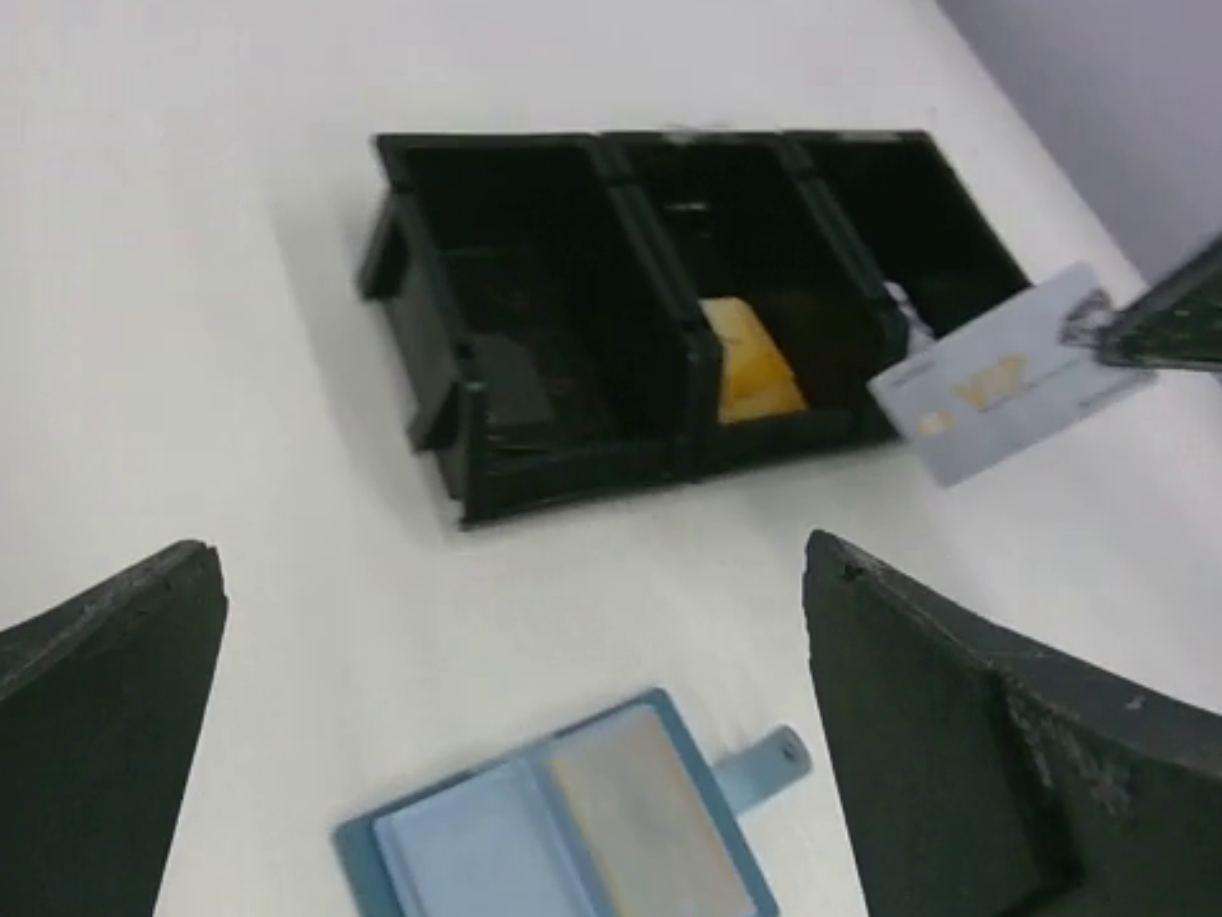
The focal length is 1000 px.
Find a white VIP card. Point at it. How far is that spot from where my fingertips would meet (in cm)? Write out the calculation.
Where the fingertips would meet: at (508, 563), depth ≈ 14.9 cm
White VIP card: at (994, 388), depth ≈ 38.6 cm
Ahead = object depth - fingertip depth = 38.6 - 14.9 = 23.7 cm
Right of the fingertips ≈ 19.1 cm
Down from the fingertips ≈ -3.7 cm
Straight-line distance = √(ahead² + right² + down²) = √(23.7² + 19.1² + (-3.7)²) = 30.7 cm
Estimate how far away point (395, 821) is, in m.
0.372
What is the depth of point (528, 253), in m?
0.547
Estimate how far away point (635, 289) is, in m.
0.478
